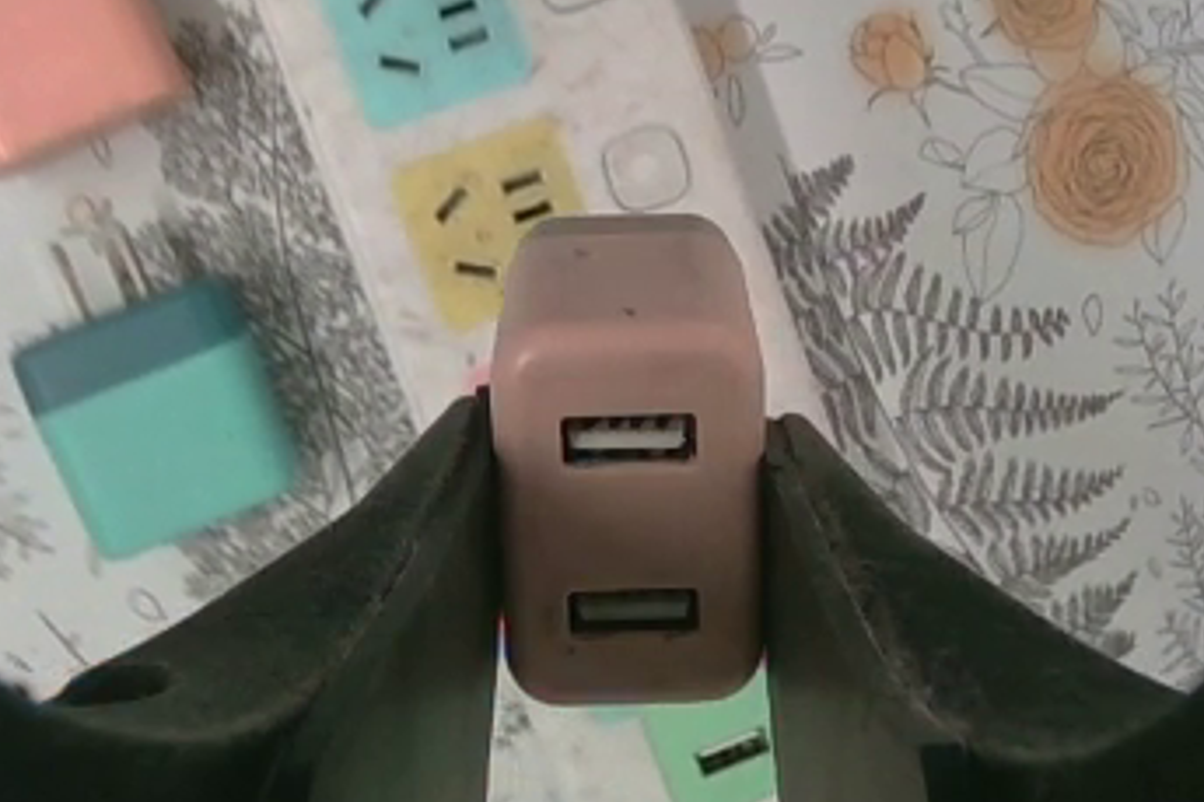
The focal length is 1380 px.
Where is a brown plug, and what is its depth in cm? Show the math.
Pixel: (628, 541)
Endpoints: (628, 218), (628, 702)
Apparent size = 702 − 218 = 484 px
True size ≈ 5.0 cm
Distance = focal length × true size / apparent size = 1380 × 5.0 / 484 = 14.3 cm
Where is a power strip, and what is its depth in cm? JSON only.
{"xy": [442, 5], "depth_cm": 26.5}
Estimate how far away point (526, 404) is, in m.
0.13
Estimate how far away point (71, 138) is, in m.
0.26
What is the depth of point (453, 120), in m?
0.27
